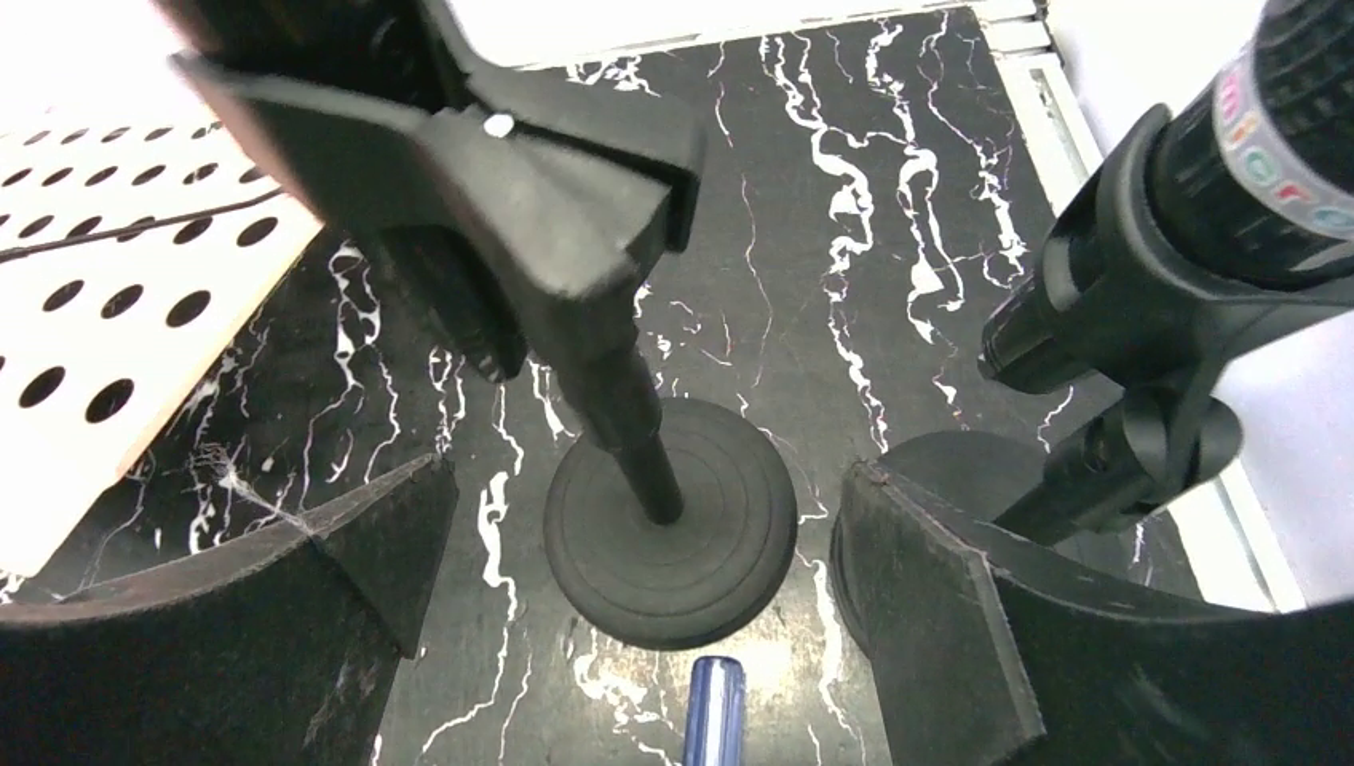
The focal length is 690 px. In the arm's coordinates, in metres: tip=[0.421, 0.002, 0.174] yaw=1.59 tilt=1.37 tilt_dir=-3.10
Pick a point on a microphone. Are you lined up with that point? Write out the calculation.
Microphone: at (1238, 187)
Where the gripper would land, going straight down: (641, 472)
Offset right in the image: about 0.091 m
Offset up in the image: about 0.011 m
Image right, in the arm's axes = (cos(yaw), sin(yaw)) = (cos(1.59), sin(1.59)) = (-0.019, 1.000)
Image up, in the arm's axes = (-sin(yaw), cos(yaw)) = (-1.000, -0.019)
Move = offset right * image right + offset up * image up = 0.091 * (-0.019, 1.000) + 0.011 * (-1.000, -0.019) = (-0.013, 0.091) m
Goal = tip + move = (0.421, 0.002) + (-0.013, 0.091) = (0.408, 0.093) m
Distance to move = sqrt((-0.013)^2 + 0.091^2) = 0.092 m
Lined up (within 0.02 m)? 0.092 >= 0.02, so no
